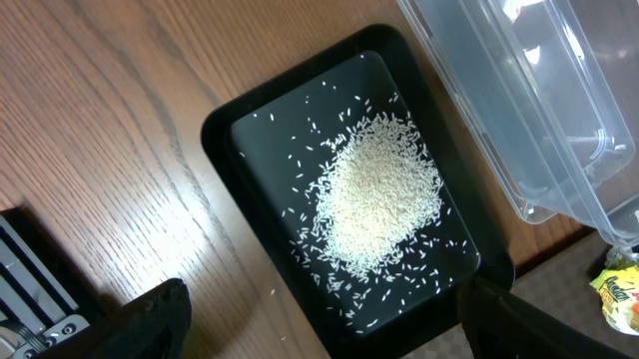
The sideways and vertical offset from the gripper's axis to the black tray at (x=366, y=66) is 1.6 in right and 1.4 in up.
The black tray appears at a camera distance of 11.8 in.
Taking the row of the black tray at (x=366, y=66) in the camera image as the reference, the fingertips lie below it.
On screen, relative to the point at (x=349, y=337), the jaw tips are higher.
